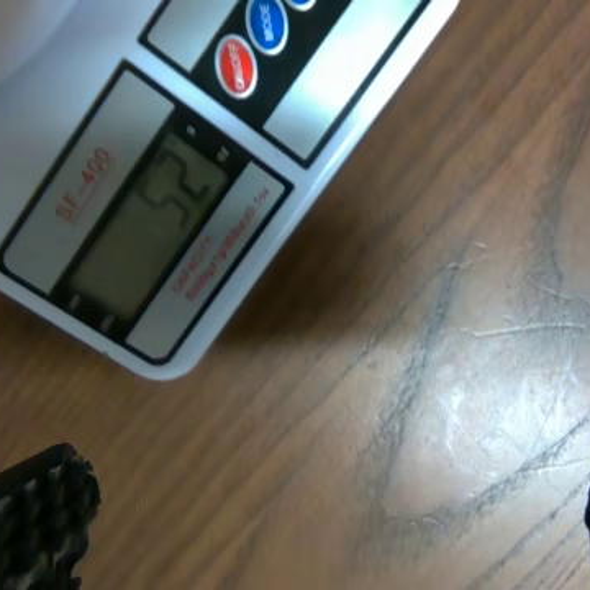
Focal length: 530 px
- Determine whether the scale at (112,186) must move left or right to become horizontally centred in the image.
- Right
- Is the display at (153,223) narrower than a width of 2 inches?
- Yes
- How should the display at (153,223) be displaced, using the camera's left/right, up/down and forward/back directions, so that it sits where the scale at (112,186) is? Use inches.
- 0.4 inches left, then 0.4 inches up, then 0.1 inches back
